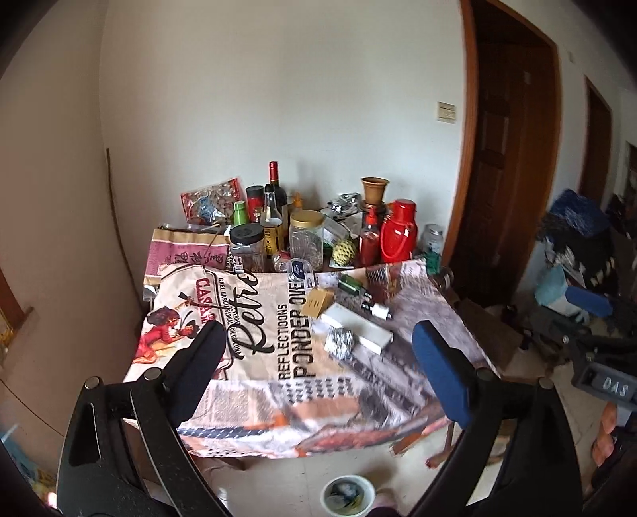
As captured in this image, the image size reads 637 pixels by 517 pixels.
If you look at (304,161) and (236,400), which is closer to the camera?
(236,400)

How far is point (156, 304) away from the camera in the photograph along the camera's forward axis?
20.26 inches

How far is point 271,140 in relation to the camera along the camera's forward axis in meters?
0.786

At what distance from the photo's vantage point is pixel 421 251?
1057 mm

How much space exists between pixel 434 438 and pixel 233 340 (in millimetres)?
1010

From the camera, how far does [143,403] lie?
52 mm

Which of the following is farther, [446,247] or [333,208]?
[446,247]

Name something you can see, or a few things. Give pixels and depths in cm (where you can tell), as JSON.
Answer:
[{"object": "tan carton", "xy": [317, 304], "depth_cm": 52.8}, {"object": "printed tablecloth", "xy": [254, 318], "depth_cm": 53.2}, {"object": "small white bin", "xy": [348, 494]}, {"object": "red flask", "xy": [399, 235], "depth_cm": 63.4}, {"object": "tipped green bottle", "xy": [352, 284], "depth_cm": 58.9}, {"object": "long white box", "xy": [358, 327], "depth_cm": 47.8}]

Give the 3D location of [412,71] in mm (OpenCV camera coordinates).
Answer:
(352, -696, 675)

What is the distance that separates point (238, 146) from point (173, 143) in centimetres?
26.1

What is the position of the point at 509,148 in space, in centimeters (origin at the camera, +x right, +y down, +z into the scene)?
(132.1, -75.1, 117.9)

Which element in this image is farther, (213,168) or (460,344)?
(213,168)

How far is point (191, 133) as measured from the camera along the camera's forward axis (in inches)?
28.31

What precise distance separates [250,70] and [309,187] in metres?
0.503

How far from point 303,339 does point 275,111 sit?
0.727m

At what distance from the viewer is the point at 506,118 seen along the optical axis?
111.0cm

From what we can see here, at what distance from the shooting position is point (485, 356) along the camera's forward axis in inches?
15.79

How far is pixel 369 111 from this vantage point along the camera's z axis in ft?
2.499
